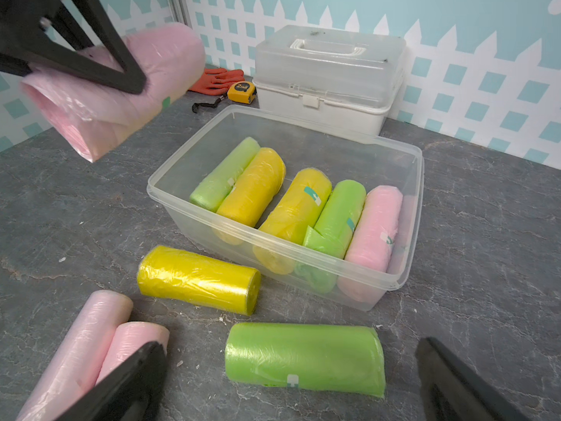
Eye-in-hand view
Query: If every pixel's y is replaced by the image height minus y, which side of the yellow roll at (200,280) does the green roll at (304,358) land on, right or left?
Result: right
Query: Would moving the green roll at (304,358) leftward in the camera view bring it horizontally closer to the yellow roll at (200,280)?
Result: yes
